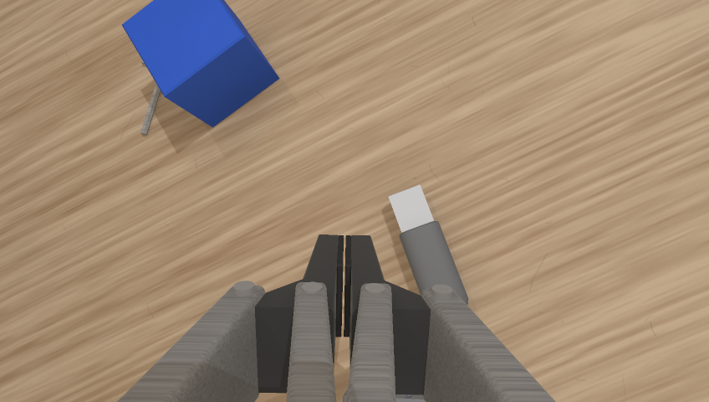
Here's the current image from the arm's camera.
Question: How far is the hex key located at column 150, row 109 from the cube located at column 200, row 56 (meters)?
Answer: approximately 0.066 m

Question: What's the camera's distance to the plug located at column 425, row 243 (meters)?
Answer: approximately 0.184 m

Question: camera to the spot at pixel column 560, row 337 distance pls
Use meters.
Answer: approximately 0.183 m

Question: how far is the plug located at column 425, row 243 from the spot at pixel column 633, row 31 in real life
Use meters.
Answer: approximately 0.134 m

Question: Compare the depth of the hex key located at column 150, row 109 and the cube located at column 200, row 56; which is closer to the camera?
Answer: the cube

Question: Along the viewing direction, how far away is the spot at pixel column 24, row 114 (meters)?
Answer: approximately 0.253 m

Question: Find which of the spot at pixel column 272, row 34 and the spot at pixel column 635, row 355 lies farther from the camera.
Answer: the spot at pixel column 272, row 34

